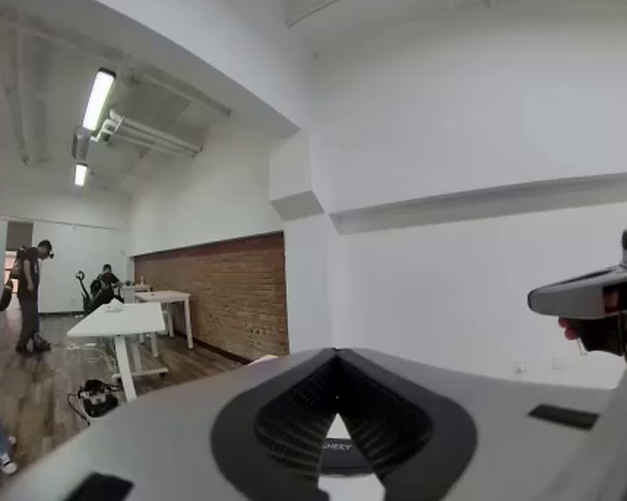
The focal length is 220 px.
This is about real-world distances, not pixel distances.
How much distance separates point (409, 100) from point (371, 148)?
16.13 inches

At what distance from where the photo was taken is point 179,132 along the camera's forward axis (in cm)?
218.5

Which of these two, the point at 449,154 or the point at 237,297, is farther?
the point at 237,297

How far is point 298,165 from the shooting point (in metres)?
1.376

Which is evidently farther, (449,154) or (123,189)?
(123,189)

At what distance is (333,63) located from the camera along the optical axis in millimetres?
1408

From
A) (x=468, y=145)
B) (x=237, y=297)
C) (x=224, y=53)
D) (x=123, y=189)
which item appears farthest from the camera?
(x=123, y=189)

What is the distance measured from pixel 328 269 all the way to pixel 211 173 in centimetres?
167.8

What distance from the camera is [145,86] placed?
1442 millimetres

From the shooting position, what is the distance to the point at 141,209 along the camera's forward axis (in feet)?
10.043

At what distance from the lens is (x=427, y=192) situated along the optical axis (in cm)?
114.2

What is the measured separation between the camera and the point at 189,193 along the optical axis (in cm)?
233.5

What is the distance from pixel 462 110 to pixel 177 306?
11.215ft

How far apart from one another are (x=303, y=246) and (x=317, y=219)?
0.680ft

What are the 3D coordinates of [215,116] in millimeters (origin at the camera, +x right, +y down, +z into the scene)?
(-1071, -1459, 2059)

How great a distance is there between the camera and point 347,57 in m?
1.355

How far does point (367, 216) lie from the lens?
143.8 cm

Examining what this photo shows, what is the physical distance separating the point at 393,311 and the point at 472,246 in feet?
2.072

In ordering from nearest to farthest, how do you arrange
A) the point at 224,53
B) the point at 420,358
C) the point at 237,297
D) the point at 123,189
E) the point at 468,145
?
1. the point at 224,53
2. the point at 468,145
3. the point at 420,358
4. the point at 237,297
5. the point at 123,189

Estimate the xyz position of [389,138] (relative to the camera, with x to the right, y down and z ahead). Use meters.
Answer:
(0.469, -0.697, 1.228)

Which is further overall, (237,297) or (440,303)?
(237,297)

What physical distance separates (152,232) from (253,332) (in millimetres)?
2203

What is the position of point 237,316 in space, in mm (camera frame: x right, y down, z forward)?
(-748, 650, 2070)
